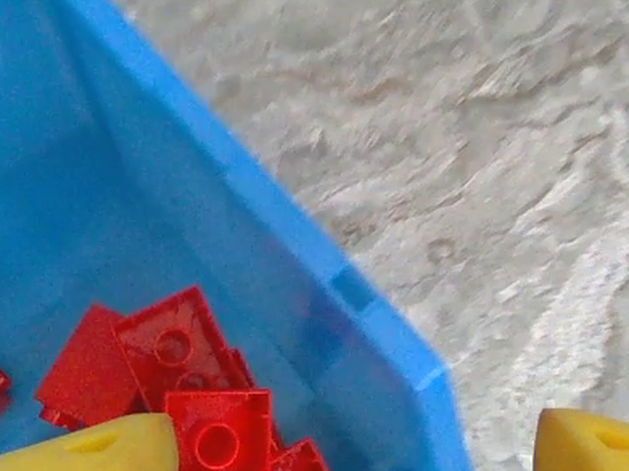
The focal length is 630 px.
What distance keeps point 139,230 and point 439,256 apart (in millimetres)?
137

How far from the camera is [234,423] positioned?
0.193 m

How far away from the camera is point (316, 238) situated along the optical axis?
0.559 ft

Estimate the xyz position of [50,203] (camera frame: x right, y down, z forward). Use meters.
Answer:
(-0.116, -0.014, 0.283)

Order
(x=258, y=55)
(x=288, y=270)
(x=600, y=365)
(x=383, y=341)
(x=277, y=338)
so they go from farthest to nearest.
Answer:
(x=258, y=55)
(x=600, y=365)
(x=277, y=338)
(x=288, y=270)
(x=383, y=341)

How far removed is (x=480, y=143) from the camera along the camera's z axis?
0.318m

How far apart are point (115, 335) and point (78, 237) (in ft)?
0.276

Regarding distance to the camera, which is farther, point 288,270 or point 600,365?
point 600,365

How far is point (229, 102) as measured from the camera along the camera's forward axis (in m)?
0.315

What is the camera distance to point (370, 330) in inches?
6.40

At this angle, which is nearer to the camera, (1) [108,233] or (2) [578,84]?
(1) [108,233]

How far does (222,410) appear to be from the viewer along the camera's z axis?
0.194 meters

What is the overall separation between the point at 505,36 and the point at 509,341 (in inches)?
6.82

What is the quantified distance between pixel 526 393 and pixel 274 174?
0.151 metres

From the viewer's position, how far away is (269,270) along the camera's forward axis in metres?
0.199

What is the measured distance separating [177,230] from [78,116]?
0.069 meters

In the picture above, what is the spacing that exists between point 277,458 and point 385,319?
2.97 inches

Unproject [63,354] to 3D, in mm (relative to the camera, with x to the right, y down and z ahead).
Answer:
(-89, 42, 229)

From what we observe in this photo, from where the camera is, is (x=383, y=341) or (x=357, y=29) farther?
(x=357, y=29)

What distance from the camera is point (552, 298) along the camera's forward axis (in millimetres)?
290

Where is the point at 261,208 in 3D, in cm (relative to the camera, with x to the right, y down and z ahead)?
(-1.4, -0.8, 17.3)

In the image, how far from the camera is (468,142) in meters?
0.317

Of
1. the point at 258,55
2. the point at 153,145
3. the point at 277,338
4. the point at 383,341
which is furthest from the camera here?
the point at 258,55
